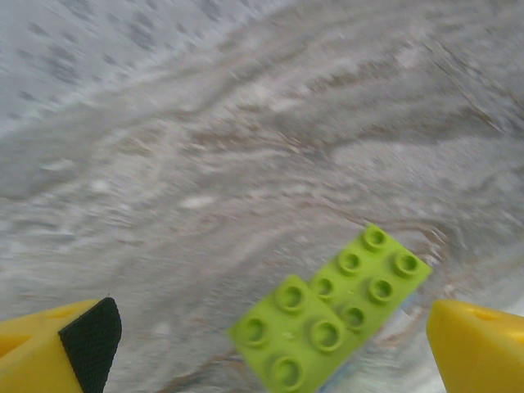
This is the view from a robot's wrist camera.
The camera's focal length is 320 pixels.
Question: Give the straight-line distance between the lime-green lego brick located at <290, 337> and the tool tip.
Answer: 15 mm

